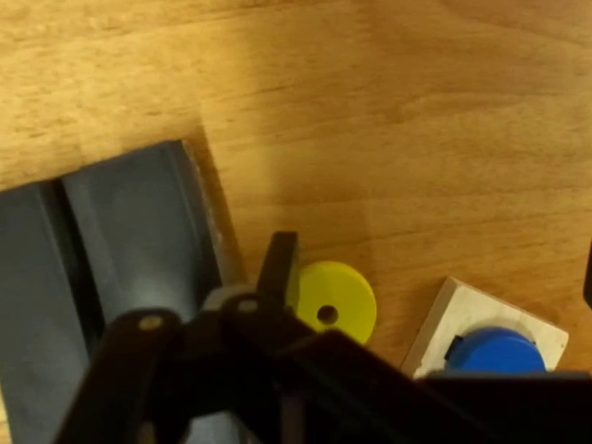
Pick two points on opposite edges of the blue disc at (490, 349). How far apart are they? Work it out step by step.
Actual size ≈ 3.2 cm
Endpoints: (451, 347), (538, 352)
Size in the image = √((538 - 451)² + (352 - 347)²) = 87 px
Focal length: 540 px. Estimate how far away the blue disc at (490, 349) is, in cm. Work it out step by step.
Distance from the camera = focal length × actual size / size in the image = 540 × 3.2 / 87 = 19.9 cm
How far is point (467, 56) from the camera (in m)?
0.200
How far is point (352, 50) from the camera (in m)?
0.191
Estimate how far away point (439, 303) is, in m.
0.207
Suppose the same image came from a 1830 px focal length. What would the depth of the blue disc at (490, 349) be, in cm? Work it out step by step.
Distance from the camera = focal length × actual size / size in the image = 1830 × 3.2 / 87 = 67.3 cm
